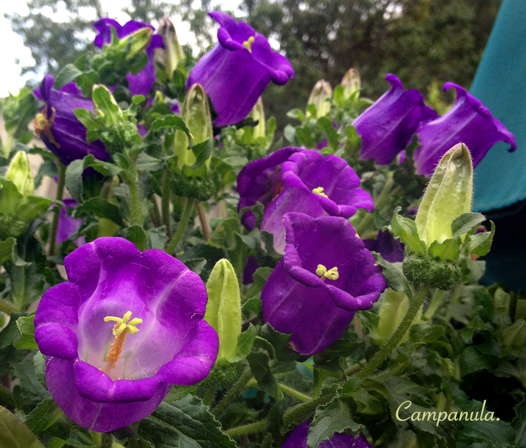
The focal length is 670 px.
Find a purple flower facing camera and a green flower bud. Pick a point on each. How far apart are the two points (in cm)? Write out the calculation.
Purple flower facing camera: pixel (123, 333), depth: about 18.1 cm
Green flower bud: pixel (446, 195), depth: about 19.5 cm
Difference in the image plane: about 9.9 cm
Depth difference = 19.5 - 18.1 = 1.4 cm
Distance = sqrt(difference in the image plane^2 + depth difference^2) = sqrt(9.9^2 + 1.4^2) = 10.0 cm
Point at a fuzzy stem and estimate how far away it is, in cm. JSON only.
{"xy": [399, 331], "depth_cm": 19.6}
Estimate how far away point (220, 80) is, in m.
0.246
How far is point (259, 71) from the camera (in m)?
0.246
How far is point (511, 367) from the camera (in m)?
0.257
